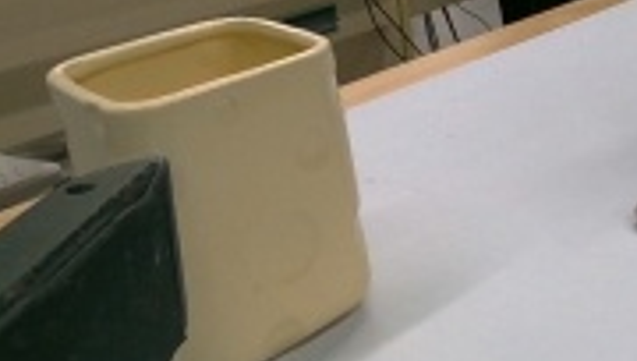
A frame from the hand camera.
What's the z-distance of the spot at column 100, row 132 from the camera?
Around 25.0 cm
How far is the cup at pixel column 217, row 192 from me, looking through this camera?
Around 25.9 cm
The spot at column 185, row 210 is how far from the camera?
Around 25.6 cm
depth of the spot at column 426, row 97
Around 51.8 cm
The spot at column 521, row 136 or the spot at column 592, row 330: which one is nearer the camera?
The spot at column 592, row 330
how far away is the cup at pixel column 217, row 192 from the spot at column 185, row 210
Around 1.1 cm
please estimate depth for the spot at column 613, row 150
Around 39.6 cm
